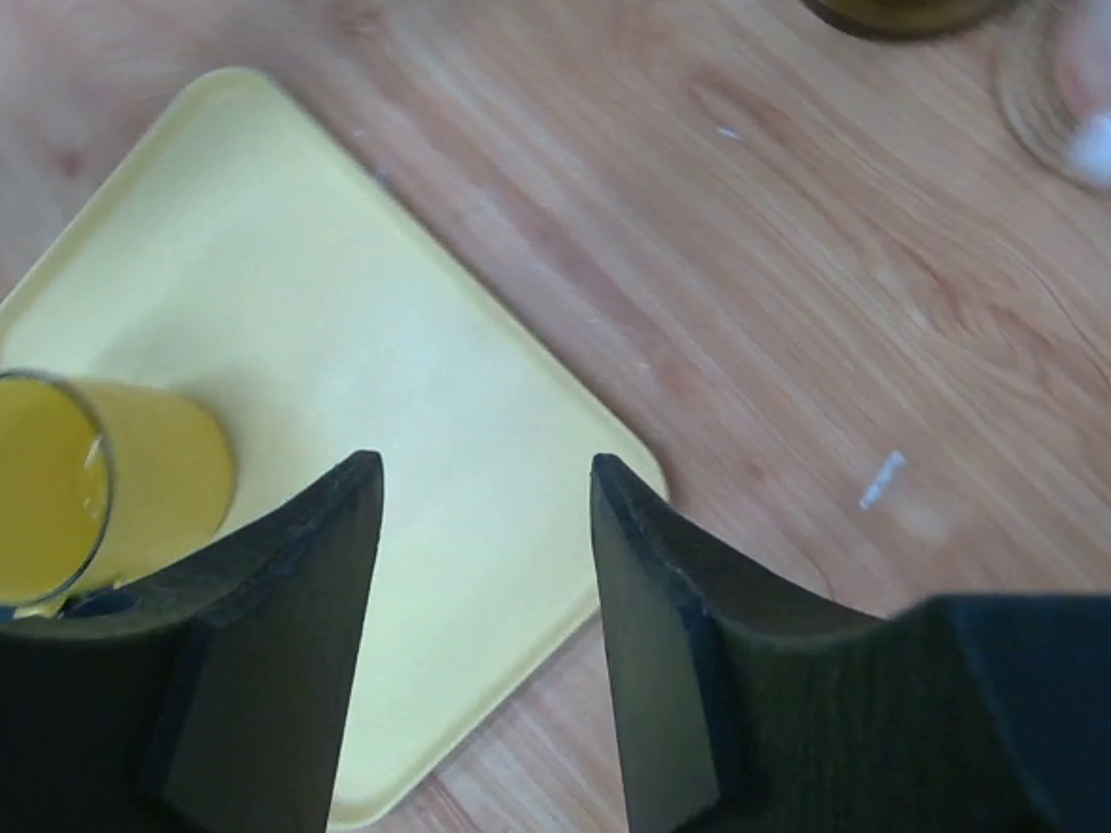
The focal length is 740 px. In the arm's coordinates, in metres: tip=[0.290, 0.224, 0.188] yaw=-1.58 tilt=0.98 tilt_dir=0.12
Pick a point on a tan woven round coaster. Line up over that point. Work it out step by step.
Tan woven round coaster: at (1036, 110)
Where the gripper would land: (575, 460)
Gap right in the image ≈ 0.182 m
Gap up in the image ≈ 0.137 m
Image right, in the arm's axes = (cos(yaw), sin(yaw)) = (cos(-1.58), sin(-1.58)) = (-0.009, -1.000)
Image up, in the arm's axes = (-sin(yaw), cos(yaw)) = (1.000, -0.009)
Move = gap right · image right + gap up · image up = 0.182 · (-0.009, -1.000) + 0.137 · (1.000, -0.009) = (0.135, -0.183) m
Target = tip + move = (0.290, 0.224) + (0.135, -0.183) = (0.425, 0.041) m
Distance to move = √(0.135² + (-0.183)²) = 0.227 m
Already lined up (within 0.02 m)? 0.227 ≥ 0.02, so no
